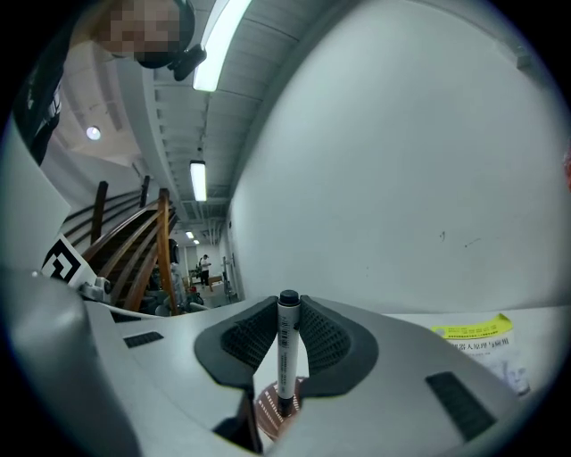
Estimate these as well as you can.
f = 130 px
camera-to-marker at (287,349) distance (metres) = 0.09
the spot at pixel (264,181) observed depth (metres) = 1.17
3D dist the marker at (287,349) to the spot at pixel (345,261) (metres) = 0.48
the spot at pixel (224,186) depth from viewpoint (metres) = 3.01
